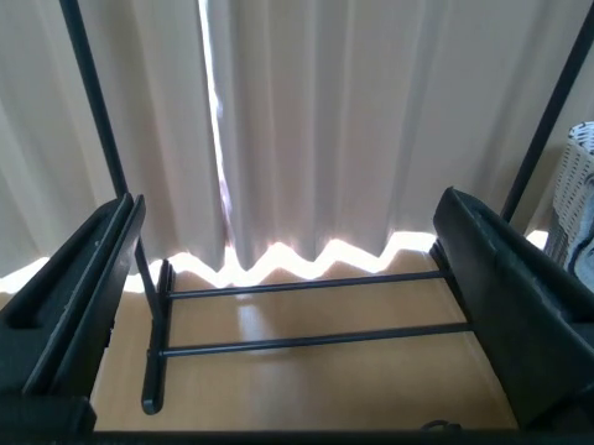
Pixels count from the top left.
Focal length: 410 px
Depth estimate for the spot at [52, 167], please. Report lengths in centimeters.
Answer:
86.2 cm
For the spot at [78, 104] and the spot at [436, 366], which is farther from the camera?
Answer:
the spot at [436, 366]
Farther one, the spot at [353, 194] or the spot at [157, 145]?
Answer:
the spot at [353, 194]
